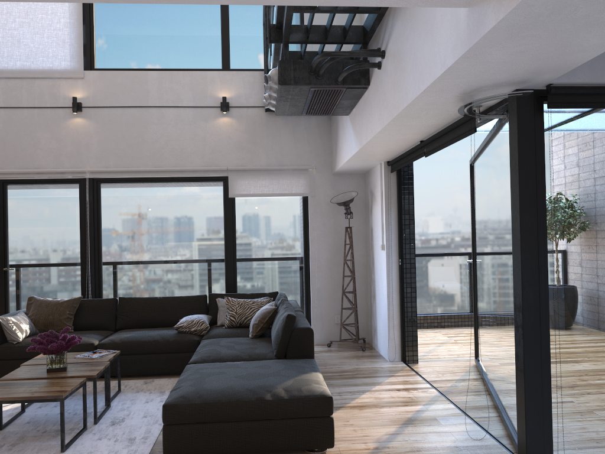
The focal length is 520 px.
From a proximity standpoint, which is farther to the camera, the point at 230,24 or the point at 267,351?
the point at 230,24

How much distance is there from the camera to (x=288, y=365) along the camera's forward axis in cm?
376

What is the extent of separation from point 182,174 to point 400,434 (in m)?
4.01

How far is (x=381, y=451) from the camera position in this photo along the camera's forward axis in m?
3.11

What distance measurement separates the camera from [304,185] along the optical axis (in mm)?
6304

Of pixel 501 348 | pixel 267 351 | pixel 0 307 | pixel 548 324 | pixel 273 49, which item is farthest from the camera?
pixel 0 307

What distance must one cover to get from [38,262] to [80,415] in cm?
286

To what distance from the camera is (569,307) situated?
287 centimetres

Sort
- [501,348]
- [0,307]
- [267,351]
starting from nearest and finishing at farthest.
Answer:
[501,348] < [267,351] < [0,307]

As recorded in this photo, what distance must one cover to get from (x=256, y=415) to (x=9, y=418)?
206 centimetres

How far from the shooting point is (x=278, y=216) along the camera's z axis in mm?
6368

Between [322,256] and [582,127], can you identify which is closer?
[582,127]

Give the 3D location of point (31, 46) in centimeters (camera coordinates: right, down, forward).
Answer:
(-314, -218, 606)

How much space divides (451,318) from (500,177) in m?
4.30

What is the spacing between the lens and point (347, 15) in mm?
3907

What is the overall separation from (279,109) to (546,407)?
3.25 meters

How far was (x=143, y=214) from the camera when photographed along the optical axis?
6237 millimetres

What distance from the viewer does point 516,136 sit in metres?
2.83

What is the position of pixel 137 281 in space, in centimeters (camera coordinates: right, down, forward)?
(-196, 55, 622)

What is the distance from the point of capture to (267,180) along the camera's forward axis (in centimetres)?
626

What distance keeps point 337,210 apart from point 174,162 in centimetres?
202

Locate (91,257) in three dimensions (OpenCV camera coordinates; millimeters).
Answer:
(-2471, 262, 6128)

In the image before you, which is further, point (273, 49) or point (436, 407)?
point (273, 49)
